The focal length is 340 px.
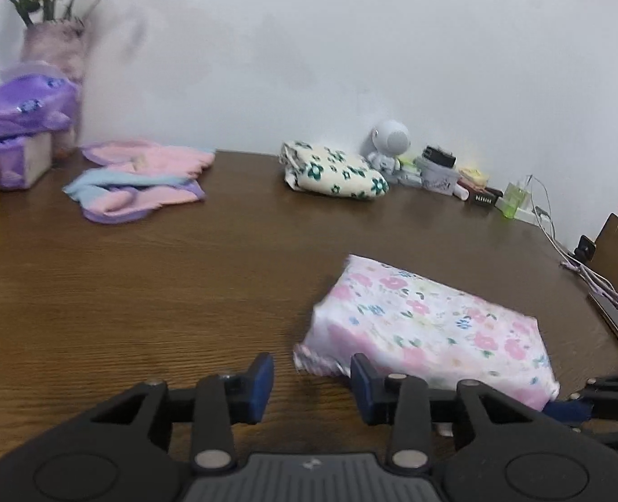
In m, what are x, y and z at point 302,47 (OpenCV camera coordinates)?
(-0.013, -0.399, 0.569)

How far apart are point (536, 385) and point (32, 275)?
1.242 ft

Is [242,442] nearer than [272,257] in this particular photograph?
Yes

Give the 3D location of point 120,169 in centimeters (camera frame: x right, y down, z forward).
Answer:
(-24.7, -11.3, 38.5)

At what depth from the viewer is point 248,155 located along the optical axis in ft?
2.00

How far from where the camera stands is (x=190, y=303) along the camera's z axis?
0.24 metres

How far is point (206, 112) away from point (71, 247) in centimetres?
41.8

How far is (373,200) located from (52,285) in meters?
0.48

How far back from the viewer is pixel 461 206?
27.53 inches

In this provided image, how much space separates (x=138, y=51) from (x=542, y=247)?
942mm

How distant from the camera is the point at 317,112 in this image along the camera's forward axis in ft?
2.14

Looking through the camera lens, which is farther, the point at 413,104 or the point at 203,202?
the point at 413,104

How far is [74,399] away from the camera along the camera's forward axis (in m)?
0.14

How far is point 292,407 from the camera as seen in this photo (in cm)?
18.2

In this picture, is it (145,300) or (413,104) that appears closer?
(145,300)

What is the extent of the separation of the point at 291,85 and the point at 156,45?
0.903 ft

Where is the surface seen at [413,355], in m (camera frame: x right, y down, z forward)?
(0.055, 0.054, 0.163)

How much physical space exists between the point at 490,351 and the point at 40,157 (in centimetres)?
55.6

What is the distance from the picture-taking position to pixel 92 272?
0.24 m

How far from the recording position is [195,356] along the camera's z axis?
196 mm

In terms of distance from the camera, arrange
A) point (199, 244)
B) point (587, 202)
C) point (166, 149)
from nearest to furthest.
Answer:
point (199, 244) < point (166, 149) < point (587, 202)

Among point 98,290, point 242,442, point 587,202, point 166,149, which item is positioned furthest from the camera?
point 587,202

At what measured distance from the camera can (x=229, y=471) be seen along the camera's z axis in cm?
5.4
